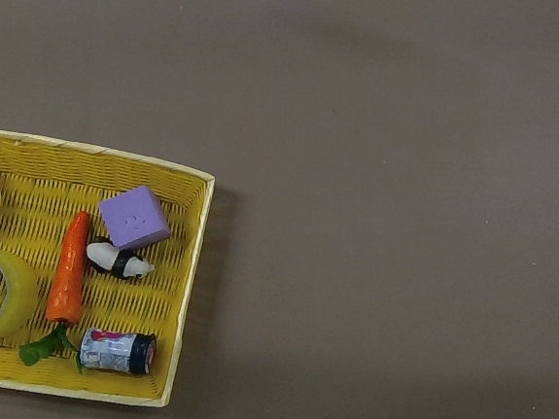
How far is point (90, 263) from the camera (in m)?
0.841
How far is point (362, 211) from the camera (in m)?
0.886
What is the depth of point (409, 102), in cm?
90.8
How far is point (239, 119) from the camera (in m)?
0.898
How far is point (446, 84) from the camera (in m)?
0.913
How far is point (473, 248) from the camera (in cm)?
88.5
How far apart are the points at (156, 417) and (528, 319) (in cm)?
49.4
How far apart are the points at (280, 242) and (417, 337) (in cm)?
21.8
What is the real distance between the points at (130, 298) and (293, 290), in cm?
20.9
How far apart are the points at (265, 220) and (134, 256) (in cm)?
17.3
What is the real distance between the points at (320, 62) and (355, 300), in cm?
33.1
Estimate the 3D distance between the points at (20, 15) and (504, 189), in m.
0.707
